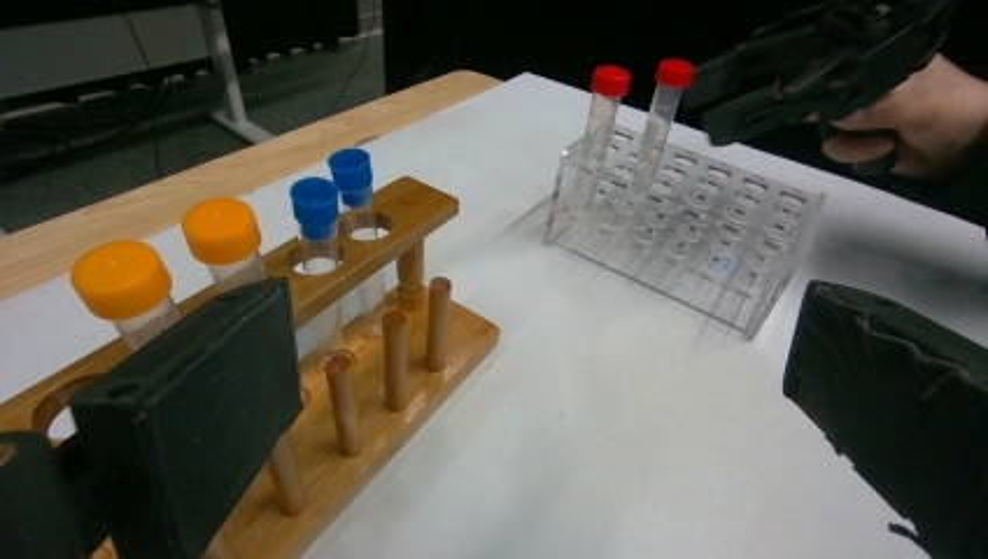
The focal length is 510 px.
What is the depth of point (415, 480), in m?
0.227
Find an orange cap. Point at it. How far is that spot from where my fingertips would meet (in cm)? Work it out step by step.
Where the fingertips would meet: pixel (540, 309), depth ≈ 11.2 cm
Orange cap: pixel (122, 278), depth ≈ 13.1 cm
Forward = object depth − fingertip depth = 13.1 − 11.2 = 1.9 cm
Right of the fingertips ≈ -10.7 cm
Down from the fingertips ≈ -0.7 cm
Straight-line distance = √(forward² + right² + down²) = √(1.9² + (-10.7)² + (-0.7)²) = 10.9 cm
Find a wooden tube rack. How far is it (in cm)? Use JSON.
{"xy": [266, 532], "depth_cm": 18.8}
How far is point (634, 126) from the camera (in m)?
0.547
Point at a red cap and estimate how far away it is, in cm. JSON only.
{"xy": [611, 78], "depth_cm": 29.1}
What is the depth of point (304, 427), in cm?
22.5
